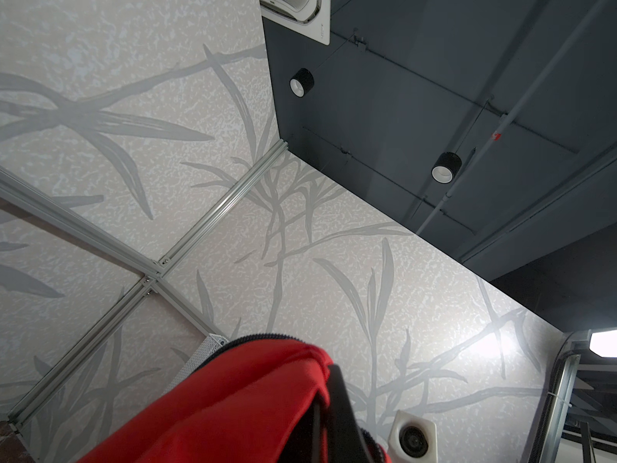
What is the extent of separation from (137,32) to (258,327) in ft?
2.09

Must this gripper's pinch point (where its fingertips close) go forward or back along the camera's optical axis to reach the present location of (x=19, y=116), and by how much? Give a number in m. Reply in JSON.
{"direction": "forward", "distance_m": 0.295}

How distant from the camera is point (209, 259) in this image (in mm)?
804

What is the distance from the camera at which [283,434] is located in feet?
0.24

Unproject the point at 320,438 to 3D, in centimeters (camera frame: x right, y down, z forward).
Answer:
(0.3, 4.9, 6.6)

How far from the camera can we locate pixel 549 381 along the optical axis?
644mm

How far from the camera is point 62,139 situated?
0.44 metres

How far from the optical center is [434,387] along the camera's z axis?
651mm

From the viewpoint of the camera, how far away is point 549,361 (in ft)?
2.18

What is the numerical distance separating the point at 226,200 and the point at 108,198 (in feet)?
1.09

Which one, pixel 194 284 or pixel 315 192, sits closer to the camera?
pixel 194 284

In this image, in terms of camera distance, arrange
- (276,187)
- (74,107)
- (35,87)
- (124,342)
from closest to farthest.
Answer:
(35,87), (74,107), (124,342), (276,187)

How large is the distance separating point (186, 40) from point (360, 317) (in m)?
0.72

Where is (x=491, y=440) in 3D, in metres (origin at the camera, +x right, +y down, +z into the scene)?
(0.444, 0.472, 0.603)

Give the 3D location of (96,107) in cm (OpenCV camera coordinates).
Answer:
(-35.3, -19.4, 45.5)

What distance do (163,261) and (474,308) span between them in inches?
35.55

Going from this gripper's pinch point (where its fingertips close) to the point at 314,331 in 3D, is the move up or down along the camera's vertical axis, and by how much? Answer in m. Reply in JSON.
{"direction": "down", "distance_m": 0.206}

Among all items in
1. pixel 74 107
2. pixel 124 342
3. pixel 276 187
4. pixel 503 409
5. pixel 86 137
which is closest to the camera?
pixel 74 107

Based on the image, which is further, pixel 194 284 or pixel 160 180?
pixel 194 284

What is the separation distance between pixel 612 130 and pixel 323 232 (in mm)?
2443

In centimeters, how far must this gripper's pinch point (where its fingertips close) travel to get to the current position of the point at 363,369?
66.3

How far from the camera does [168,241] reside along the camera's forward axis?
764 millimetres

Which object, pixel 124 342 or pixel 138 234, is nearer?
pixel 138 234

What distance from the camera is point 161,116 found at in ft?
1.81

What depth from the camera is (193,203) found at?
76.3 cm

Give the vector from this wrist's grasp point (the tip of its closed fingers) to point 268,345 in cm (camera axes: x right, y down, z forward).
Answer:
(-2.0, -0.9, 0.8)

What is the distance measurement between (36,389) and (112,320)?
0.19m
